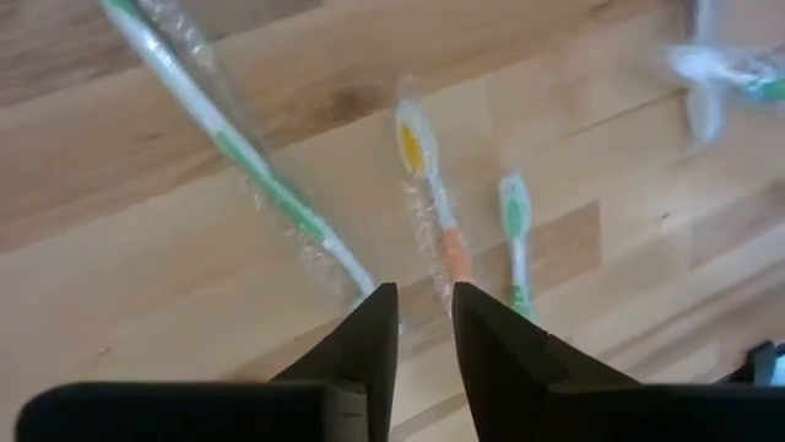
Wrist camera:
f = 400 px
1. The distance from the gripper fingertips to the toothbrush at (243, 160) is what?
0.10 metres
